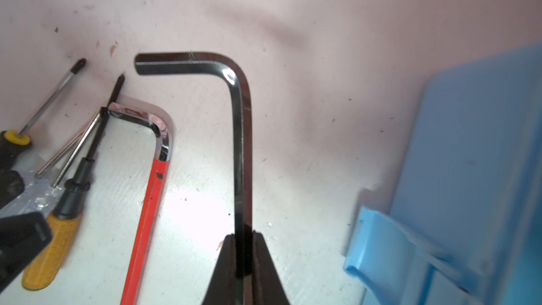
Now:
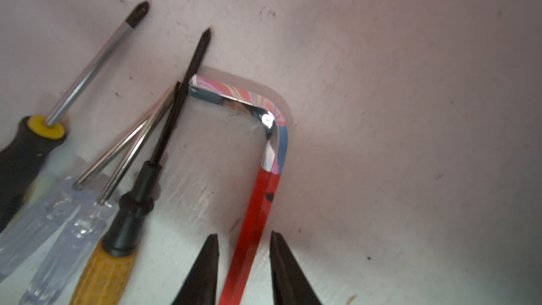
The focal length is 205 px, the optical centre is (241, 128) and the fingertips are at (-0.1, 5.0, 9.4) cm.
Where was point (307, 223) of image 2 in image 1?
[190, 193]
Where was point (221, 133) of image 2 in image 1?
[134, 138]
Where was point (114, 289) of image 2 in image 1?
[60, 241]
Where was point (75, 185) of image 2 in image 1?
[36, 175]
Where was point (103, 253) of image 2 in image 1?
[53, 217]
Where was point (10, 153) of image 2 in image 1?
out of view
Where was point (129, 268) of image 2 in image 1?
[73, 230]
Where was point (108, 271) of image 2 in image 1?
[56, 228]
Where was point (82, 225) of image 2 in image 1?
[40, 201]
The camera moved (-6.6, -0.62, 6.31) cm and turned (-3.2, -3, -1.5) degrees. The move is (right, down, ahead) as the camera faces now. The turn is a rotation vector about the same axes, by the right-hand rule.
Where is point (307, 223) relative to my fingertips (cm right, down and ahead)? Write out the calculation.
In image 1: (190, 193)
Lens distortion: small
With the camera's turn undone = (190, 193) rotated by (3.2, 3, 1.5) degrees = (200, 179)
Shift in x = 200 - 307 = -107 px
Pixels from centre = 200 - 241 = -41 px
Depth = (focal length × move right - pixels from centre × move ahead) / shift = (205 × (-6.6) - (-41) × 6.31) / (-107) = (-1353 - (-258.71)) / (-107) = -1094.29 / (-107) = 10.2 cm
Right of the camera ≈ 3.3 cm
Down from the camera ≈ 4.4 cm
From the fingertips = (right, down, depth) - fingertips = (3.3, 4.4, 10.2) - (-0.1, 5.0, 9.4) = (3.4, -0.6, 0.8) cm
Would the fingertips close on that exact spot? maybe
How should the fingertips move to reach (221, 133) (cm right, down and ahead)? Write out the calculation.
In image 1: (134, 138)
Lens distortion: small
With the camera's turn undone = (134, 138) rotated by (3.2, 3, 1.5) degrees = (147, 124)
Shift in x = 147 - 221 = -74 px
Pixels from centre = 147 - 241 = -94 px
Depth = (focal length × move right - pixels from centre × move ahead) / shift = (205 × (-6.6) - (-94) × 6.31) / (-74) = (-1353 - (-593.14)) / (-74) = -759.86 / (-74) = 10.3 cm
Right of the camera = (x - centre x) × depth / focal length = (221 - 241) × 10.3 / 205 = -1.0 cm
Down from the camera = (y - centre y) × depth / focal length = (133 - 128) × 10.3 / 205 = 0.3 cm
From the fingertips = (right, down, depth) - fingertips = (-1.0, 0.3, 10.3) - (-0.1, 5.0, 9.4) = (-0.9, -4.7, 0.9) cm
Would the fingertips close on that exact spot? no
